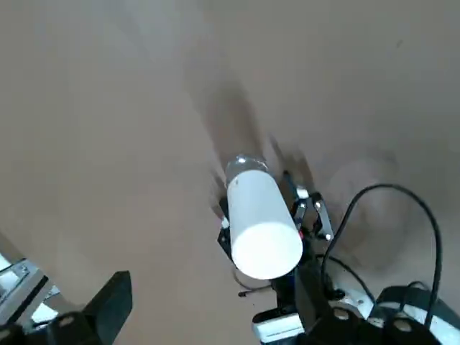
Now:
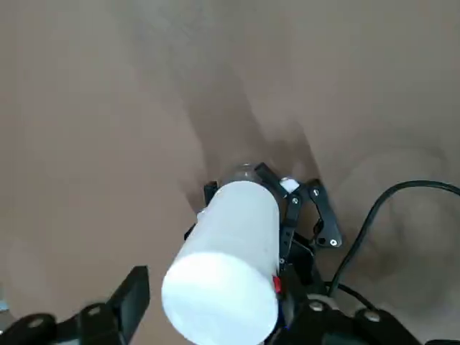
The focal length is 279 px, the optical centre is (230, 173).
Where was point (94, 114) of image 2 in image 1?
[122, 132]
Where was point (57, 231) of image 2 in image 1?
[95, 227]
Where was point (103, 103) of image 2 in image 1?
[130, 123]
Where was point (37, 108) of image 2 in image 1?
[73, 131]
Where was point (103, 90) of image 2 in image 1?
[129, 112]
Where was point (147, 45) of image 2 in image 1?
[164, 76]
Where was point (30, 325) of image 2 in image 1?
on the gripper
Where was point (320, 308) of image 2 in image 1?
on the gripper
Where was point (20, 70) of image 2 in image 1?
[57, 101]
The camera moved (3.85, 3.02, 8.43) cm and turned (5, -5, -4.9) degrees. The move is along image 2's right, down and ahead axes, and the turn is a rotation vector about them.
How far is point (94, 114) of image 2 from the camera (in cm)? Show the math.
Match in image 1: (122, 132)
Lens distortion: small
With the camera's turn undone = (122, 132) rotated by (-5, 5, 4.9) degrees = (153, 150)
Disparity in x = 153 - 94 = 59 px
Pixels from centre = 153 - 230 = -77 px
Depth = (focal length × move right - pixels from centre × move ahead) / disparity = (279 × 3.85 - (-77) × 8.43) / 59 = (1074.15 - (-649.11)) / 59 = 1723.26 / 59 = 29.2 cm
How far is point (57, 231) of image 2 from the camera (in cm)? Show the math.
Match in image 1: (95, 227)
Lens distortion: small
With the camera's turn undone = (95, 227) rotated by (-5, 5, 4.9) degrees = (117, 240)
Disparity in x = 117 - 57 = 60 px
Pixels from centre = 117 - 230 = -113 px
Depth = (focal length × move right - pixels from centre × move ahead) / disparity = (279 × 3.85 - (-113) × 8.43) / 60 = (1074.15 - (-952.59)) / 60 = 2026.74 / 60 = 33.8 cm
